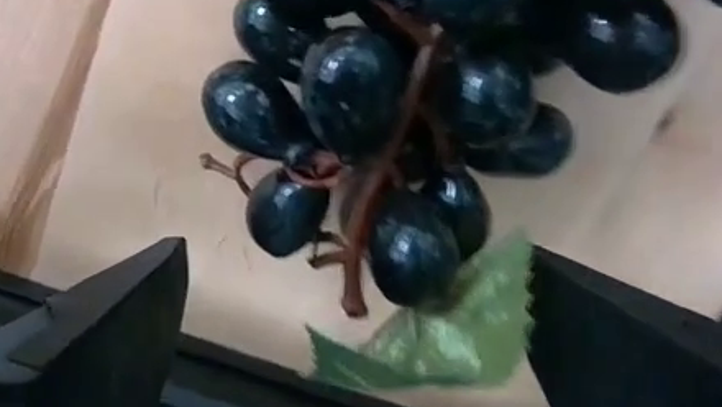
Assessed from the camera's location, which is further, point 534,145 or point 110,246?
point 110,246

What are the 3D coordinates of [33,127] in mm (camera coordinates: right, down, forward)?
(-82, -19, 124)

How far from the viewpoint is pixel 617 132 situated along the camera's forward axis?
0.477ft

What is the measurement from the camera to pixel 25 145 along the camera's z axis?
126 mm

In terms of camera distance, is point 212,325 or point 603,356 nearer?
point 603,356

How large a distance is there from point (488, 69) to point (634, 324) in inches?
1.62

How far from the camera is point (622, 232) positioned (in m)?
0.160

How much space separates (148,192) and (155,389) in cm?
6.2

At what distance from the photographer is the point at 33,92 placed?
4.76 inches

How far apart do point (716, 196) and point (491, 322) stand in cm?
9.6

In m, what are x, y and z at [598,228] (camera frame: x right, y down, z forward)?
(0.067, 0.007, 0.158)

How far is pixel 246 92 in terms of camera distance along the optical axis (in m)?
0.090

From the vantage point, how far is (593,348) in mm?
84

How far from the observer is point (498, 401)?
180mm

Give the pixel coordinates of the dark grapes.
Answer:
[438,69]

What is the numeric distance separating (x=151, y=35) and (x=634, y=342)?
112 millimetres

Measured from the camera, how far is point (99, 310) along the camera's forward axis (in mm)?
70

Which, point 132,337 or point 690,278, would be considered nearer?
point 132,337
